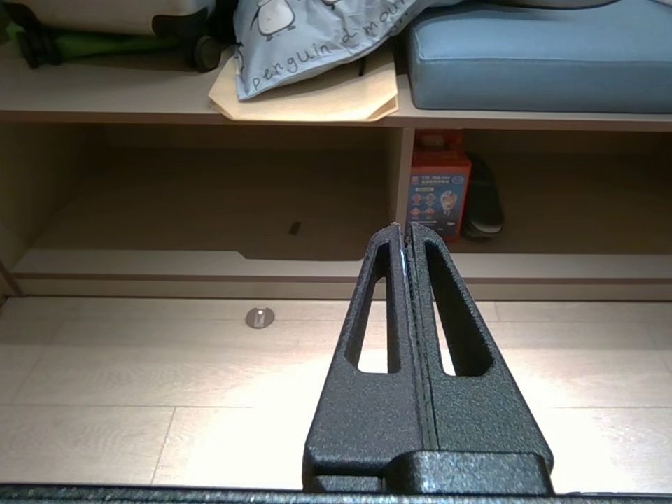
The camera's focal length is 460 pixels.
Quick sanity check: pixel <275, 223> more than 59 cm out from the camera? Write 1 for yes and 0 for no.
1
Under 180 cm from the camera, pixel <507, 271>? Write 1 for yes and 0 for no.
1
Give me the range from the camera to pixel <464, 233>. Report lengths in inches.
40 in.
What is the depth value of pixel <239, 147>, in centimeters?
133 cm.
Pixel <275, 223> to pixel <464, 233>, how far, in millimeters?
436 mm.
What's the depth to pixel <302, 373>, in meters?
0.87 m.
